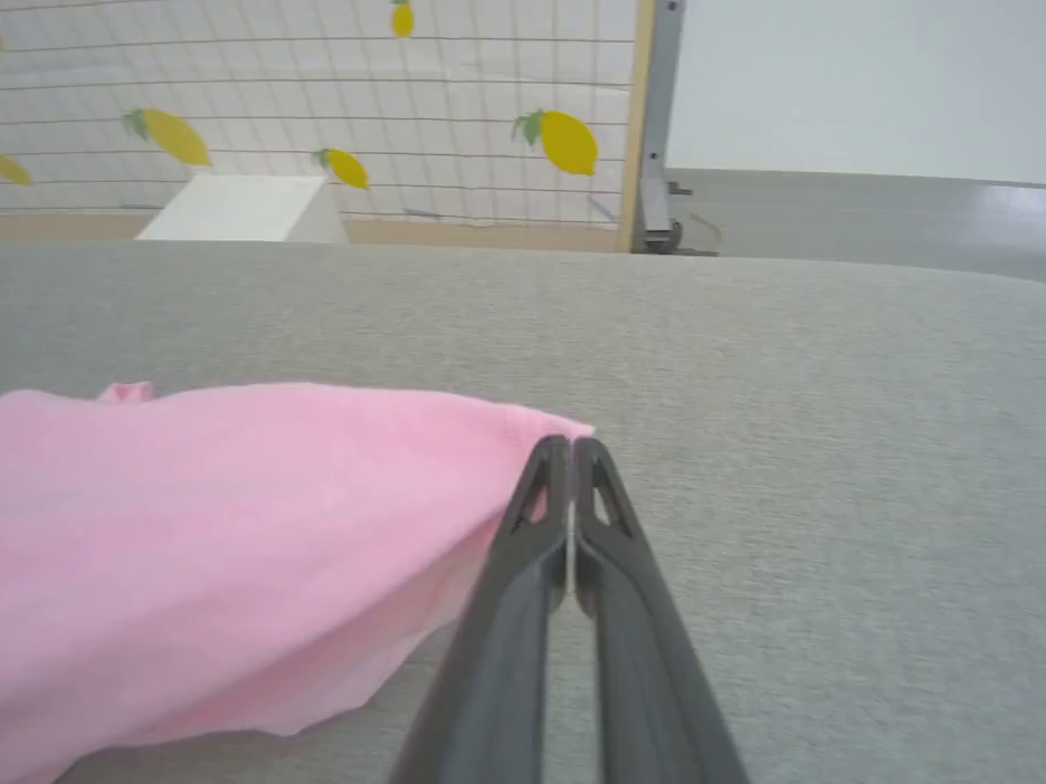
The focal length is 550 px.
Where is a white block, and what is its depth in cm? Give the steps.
Pixel: (229, 208)
Edges: (166, 207), (337, 209)
Size in the image = √((337 − 166)² + (209 − 207)²) = 171 px
Actual size ≈ 24.8 cm
Depth = focal length × actual size / size in the image = 550 × 24.8 / 171 = 79.8 cm
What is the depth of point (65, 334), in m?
0.30
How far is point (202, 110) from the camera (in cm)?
78.4
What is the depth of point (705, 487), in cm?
23.2
